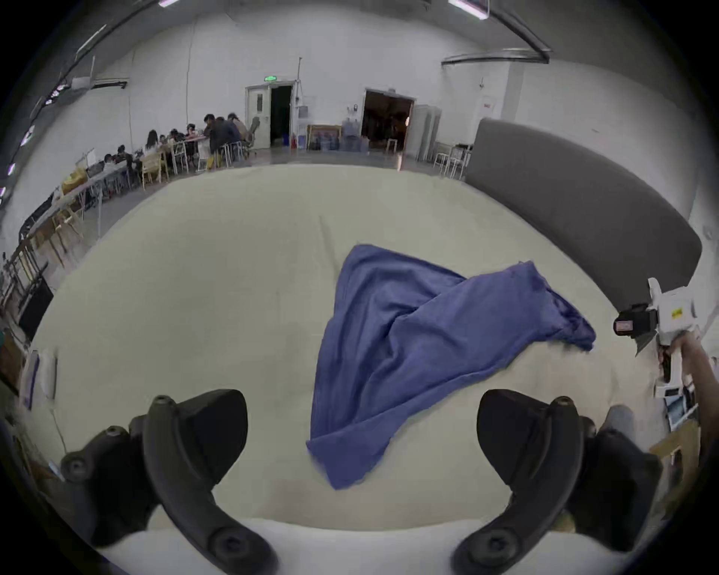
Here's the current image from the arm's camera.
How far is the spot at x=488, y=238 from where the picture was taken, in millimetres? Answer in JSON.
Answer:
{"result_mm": 587}
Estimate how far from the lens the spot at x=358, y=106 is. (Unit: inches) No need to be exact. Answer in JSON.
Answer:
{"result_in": 193}
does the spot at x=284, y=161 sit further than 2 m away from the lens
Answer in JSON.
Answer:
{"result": true}
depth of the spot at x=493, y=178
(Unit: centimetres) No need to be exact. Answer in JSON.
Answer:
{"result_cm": 103}
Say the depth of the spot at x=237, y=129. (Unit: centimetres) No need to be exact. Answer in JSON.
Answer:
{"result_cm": 328}
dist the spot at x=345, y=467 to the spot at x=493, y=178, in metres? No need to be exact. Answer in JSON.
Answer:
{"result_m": 1.48}
